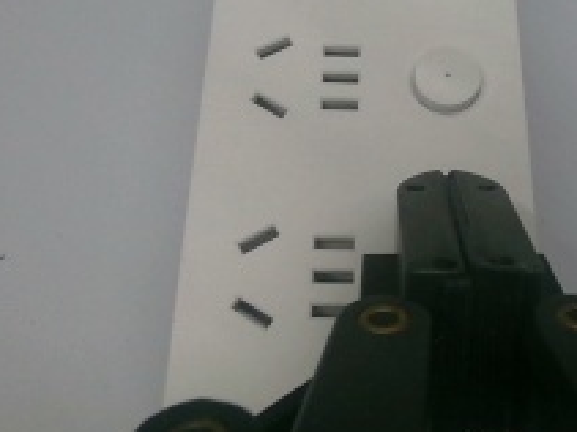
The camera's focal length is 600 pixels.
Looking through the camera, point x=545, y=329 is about 2.6 inches away.
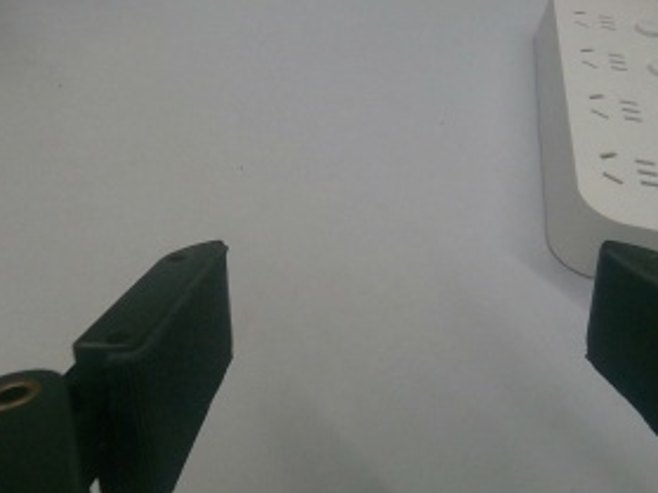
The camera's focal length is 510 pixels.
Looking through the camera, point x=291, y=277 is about 7.5 inches away.
